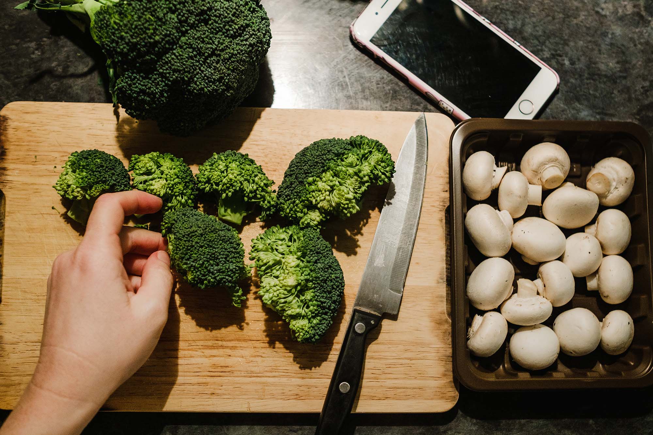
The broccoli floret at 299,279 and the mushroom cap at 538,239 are 6.9 inches apart.
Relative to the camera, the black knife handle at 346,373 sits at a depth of 14.4 inches.
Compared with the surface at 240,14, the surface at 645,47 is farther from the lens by 4.0 inches.
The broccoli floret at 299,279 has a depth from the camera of 13.7 inches.
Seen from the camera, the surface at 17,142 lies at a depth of 15.2 inches.
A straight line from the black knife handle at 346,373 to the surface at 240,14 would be 10.1 inches long.
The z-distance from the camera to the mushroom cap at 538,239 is 14.7 inches.
